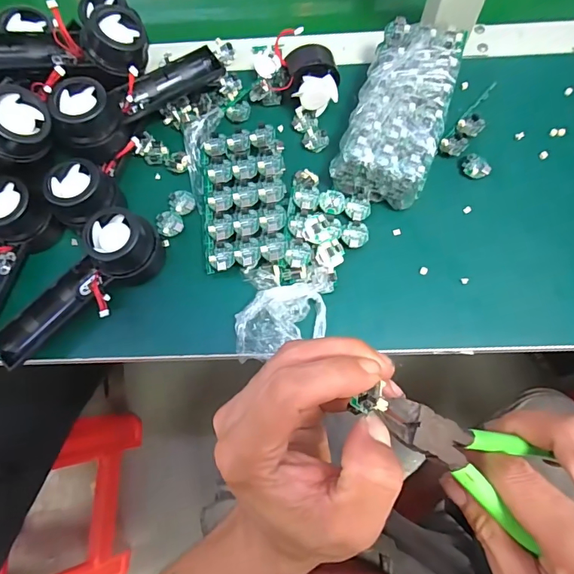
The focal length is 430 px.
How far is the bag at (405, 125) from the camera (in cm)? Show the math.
Edges: (435, 28), (370, 199)
Actual size ≈ 17.1 cm
Apparent size = sqrt((435 - 370)^2 + (199 - 28)^2) = 183 px
Distance = focal length * actual size / apparent size = 430 * 17.1 / 183 = 40.2 cm
